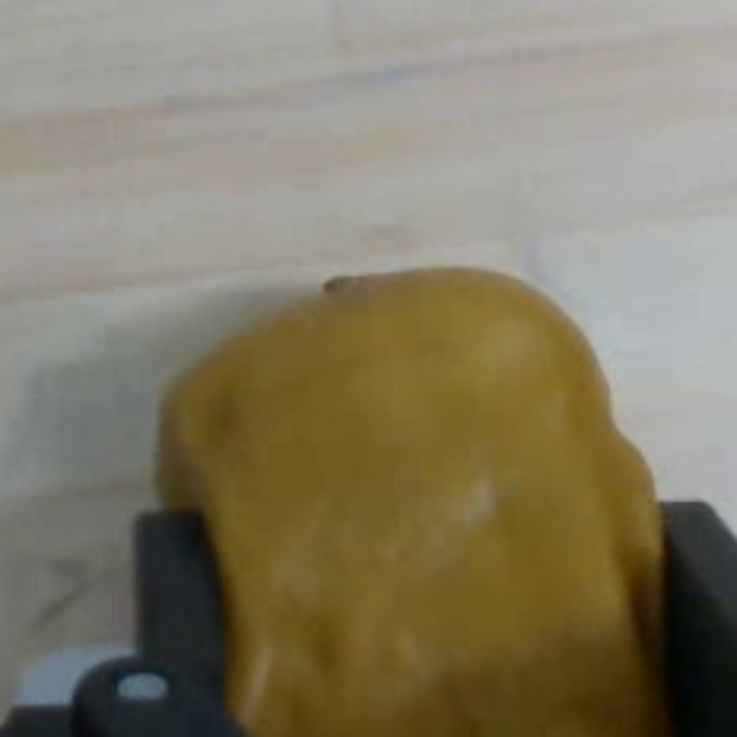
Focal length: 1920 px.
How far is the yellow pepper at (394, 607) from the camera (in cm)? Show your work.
Actual size: about 4.1 cm
Endpoints: (226, 631), (663, 570)
Size in pixels = sqrt((663 - 226)^2 + (631 - 570)^2) = 441 px
Distance from the camera = focal length * actual size / size in pixels = 1920 * 4.1 / 441 = 17.9 cm
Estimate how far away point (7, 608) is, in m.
0.20
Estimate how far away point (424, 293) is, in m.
0.19
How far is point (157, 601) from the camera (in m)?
0.17
